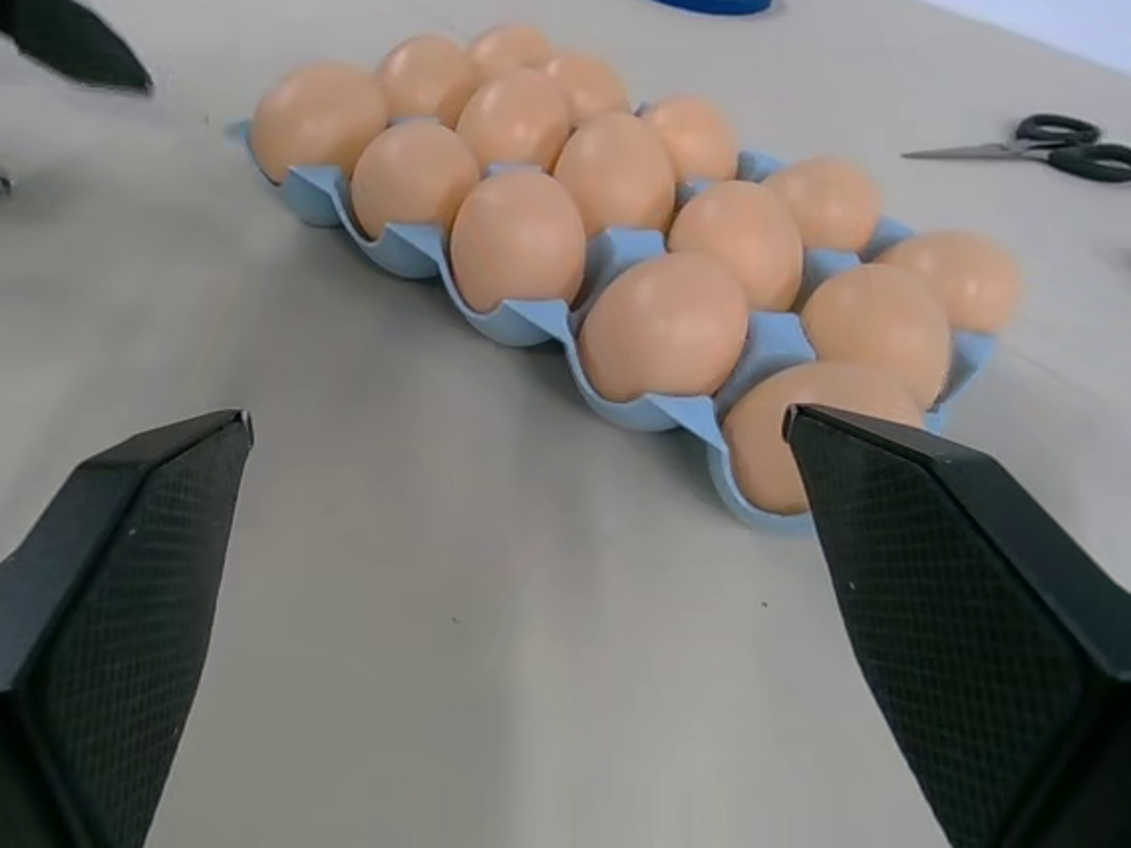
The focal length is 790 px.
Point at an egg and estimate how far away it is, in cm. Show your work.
Pixel: (736, 221)
Edge pixels: (693, 199), (799, 276)
Span in pixels = sqrt((799 - 693)^2 + (276 - 199)^2) = 131 px
True span ≈ 4.0 cm
Depth = focal length * true span / span in pixels = 790 * 4.0 / 131 = 24.1 cm
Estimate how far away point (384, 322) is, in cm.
26.3
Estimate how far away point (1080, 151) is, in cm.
40.3
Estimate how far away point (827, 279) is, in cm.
23.1
